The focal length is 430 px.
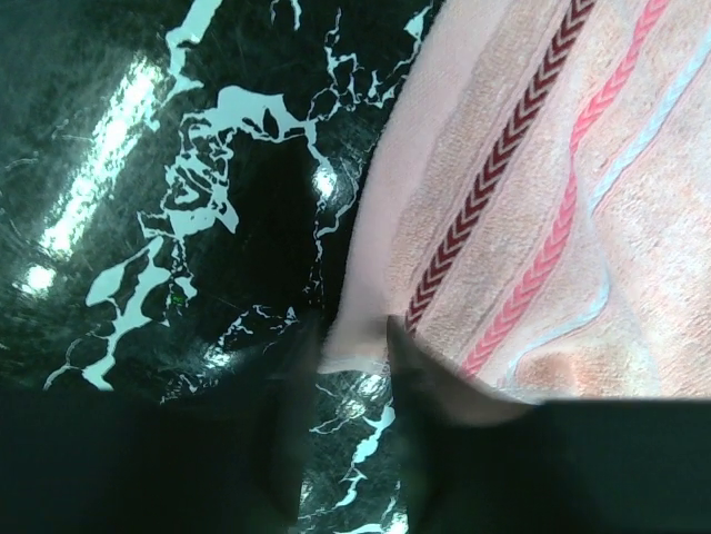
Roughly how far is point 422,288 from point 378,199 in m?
0.036

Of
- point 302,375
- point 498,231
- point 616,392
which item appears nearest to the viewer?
point 302,375

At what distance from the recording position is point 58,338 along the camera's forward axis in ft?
0.433

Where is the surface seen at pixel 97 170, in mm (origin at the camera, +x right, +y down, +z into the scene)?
(-73, -28, 120)

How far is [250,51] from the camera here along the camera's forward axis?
0.120 meters

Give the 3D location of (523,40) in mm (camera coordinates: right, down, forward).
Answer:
(52, -72, 133)

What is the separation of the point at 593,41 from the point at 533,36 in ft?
0.069

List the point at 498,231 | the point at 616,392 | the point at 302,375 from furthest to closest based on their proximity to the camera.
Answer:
the point at 616,392 → the point at 498,231 → the point at 302,375

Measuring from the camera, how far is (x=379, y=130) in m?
0.137

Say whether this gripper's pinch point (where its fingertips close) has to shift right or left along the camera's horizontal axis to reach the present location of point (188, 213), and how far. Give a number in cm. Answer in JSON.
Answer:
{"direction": "left", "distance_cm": 4.9}

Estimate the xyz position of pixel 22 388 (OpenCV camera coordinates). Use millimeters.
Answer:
(-105, 37, 134)

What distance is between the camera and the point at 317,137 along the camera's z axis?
0.133 meters

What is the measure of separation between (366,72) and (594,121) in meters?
0.080

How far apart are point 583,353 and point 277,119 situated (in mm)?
149

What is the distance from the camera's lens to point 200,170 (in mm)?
127

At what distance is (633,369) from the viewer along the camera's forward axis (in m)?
0.188

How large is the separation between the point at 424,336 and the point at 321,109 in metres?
0.086

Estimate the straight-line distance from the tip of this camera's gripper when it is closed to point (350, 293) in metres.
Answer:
0.012

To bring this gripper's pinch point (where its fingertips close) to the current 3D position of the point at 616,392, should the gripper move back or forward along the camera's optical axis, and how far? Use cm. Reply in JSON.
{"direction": "forward", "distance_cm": 3.9}

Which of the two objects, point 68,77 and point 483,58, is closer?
point 68,77

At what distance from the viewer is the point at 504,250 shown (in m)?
0.152

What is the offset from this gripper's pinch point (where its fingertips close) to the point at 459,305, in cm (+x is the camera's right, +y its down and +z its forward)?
(3.9, -0.7, 0.7)

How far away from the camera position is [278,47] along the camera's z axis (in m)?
0.122

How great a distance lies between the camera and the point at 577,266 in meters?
0.161

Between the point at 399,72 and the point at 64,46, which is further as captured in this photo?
the point at 399,72

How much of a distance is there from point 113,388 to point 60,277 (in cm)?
4.1

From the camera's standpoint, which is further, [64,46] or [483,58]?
[483,58]
